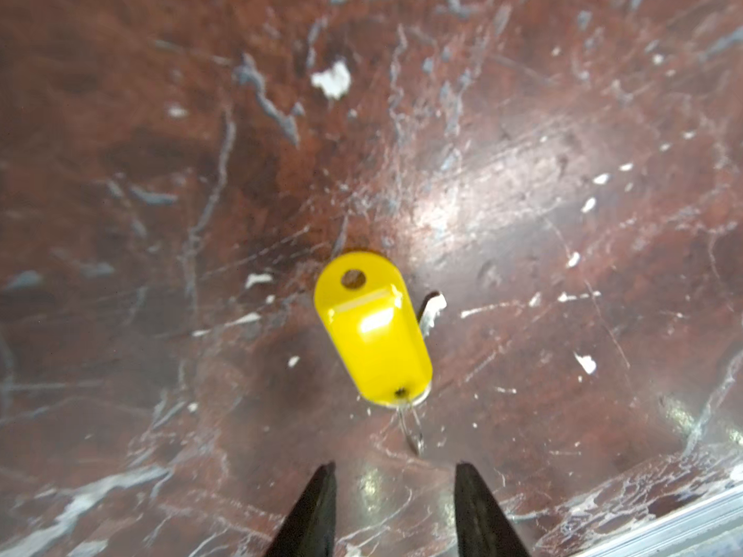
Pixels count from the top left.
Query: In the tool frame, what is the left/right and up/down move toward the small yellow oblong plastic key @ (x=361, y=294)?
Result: Left: 7 mm; up: 48 mm.
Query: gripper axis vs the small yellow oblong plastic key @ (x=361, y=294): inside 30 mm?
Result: No.
